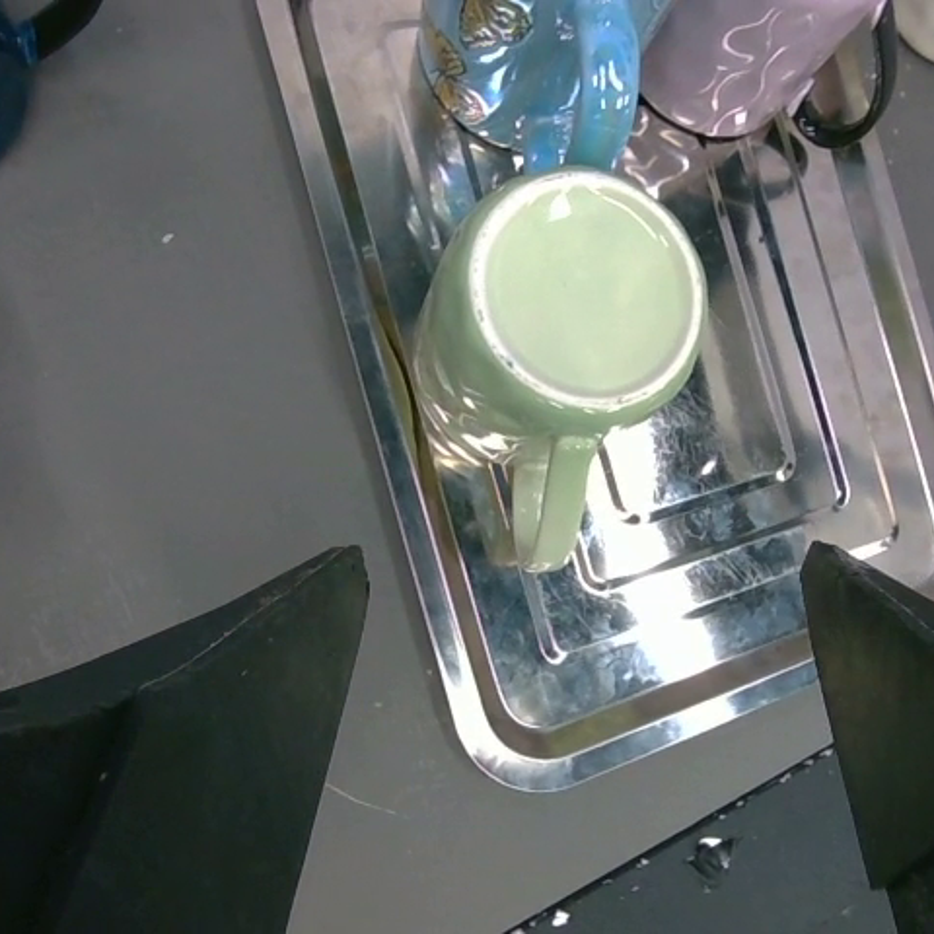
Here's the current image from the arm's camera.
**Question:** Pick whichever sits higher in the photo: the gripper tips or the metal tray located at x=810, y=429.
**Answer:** the metal tray located at x=810, y=429

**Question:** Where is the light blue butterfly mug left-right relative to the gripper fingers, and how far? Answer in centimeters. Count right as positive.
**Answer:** -1.6

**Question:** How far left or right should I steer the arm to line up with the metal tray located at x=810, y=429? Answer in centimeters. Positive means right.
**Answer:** 10.3

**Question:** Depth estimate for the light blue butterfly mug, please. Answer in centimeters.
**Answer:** 26.0

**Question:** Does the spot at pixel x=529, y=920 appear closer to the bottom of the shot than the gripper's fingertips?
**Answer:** yes

